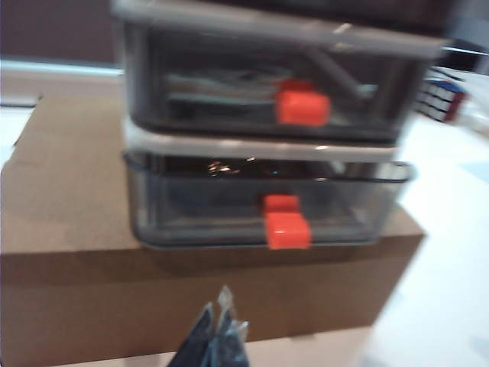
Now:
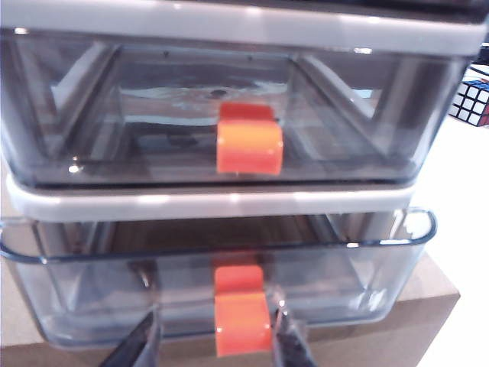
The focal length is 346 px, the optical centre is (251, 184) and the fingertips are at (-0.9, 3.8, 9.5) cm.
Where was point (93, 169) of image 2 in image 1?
[192, 118]
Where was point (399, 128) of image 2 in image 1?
[390, 105]
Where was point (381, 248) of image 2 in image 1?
[380, 183]
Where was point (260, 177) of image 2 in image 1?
[300, 131]
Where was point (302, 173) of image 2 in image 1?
[328, 131]
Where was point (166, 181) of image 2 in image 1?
[239, 131]
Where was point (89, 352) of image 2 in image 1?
[167, 258]
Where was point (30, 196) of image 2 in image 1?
[148, 134]
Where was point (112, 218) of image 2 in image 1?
[202, 154]
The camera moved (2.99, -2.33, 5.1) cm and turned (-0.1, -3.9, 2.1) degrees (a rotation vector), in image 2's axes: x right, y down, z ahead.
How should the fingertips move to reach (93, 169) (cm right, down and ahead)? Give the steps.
Same point in image 1: (192, 118)
Lens distortion: small
With the camera's turn undone = (192, 118) rotated by (0.1, 3.9, -2.1) degrees = (214, 120)
Parallax in x = 214 - 93 = 121 px
Pixels from centre = 214 - 251 = -37 px
Depth = (focal length * move right - pixels from centre * move ahead) / parallax = (346 * 2.99 - (-37) * 5.1) / 121 = (1034.54 - (-188.7)) / 121 = 1223.24 / 121 = 10.1 cm
Right of the camera = (x - centre x) * depth / focal length = (93 - 251) * 10.1 / 346 = -4.6 cm
Down from the camera = (y - centre y) * depth / focal length = (169 - 184) * 10.1 / 346 = -0.4 cm
Offset = (right, down, depth) - fingertips = (-4.6, -0.4, 10.1) - (-0.9, 3.8, 9.5) = (-3.7, -4.2, 0.6) cm
Is that point where the fingertips would close? no
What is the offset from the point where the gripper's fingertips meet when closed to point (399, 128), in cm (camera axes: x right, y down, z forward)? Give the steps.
Same point in image 1: (390, 105)
Lens distortion: small
With the camera's turn undone = (390, 105) rotated by (0.1, 3.9, -2.1) degrees = (415, 96)
Parallax in y = 96 - 128 = -32 px
Pixels from centre = 96 - 184 = -88 px
Depth = (focal length * move down - pixels from centre * move ahead) / parallax = (346 * (-2.33) - (-88) * 5.1) / (-32) = (-806.18 - (-448.8)) / (-32) = -357.38 / (-32) = 11.2 cm
Right of the camera = (x - centre x) * depth / focal length = (399 - 251) * 11.2 / 346 = 4.8 cm
Down from the camera = (y - centre y) * depth / focal length = (128 - 184) * 11.2 / 346 = -1.8 cm
Offset = (right, down, depth) - fingertips = (4.8, -1.8, 11.2) - (-0.9, 3.8, 9.5) = (5.7, -5.6, 1.7) cm
Is that point where the fingertips would close? no
